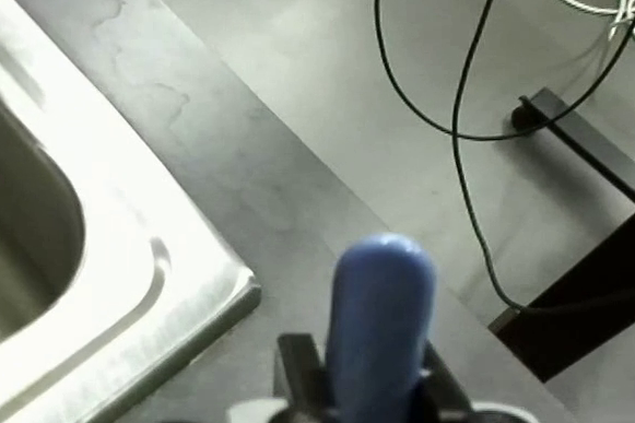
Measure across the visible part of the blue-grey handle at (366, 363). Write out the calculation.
Real size: about 1.7 cm
Edges: (327, 357), (419, 372)
Apparent size = sqrt((419 - 327)^2 + (372 - 357)^2) = 93 px
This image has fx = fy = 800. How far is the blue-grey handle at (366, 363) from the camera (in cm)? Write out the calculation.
Distance from the camera = focal length * real size / apparent size = 800 * 1.7 / 93 = 14.6 cm
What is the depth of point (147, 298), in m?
0.291
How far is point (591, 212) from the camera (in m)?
1.564
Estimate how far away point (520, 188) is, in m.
1.556
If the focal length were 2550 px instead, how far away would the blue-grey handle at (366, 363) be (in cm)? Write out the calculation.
Distance from the camera = focal length * real size / apparent size = 2550 * 1.7 / 93 = 46.6 cm
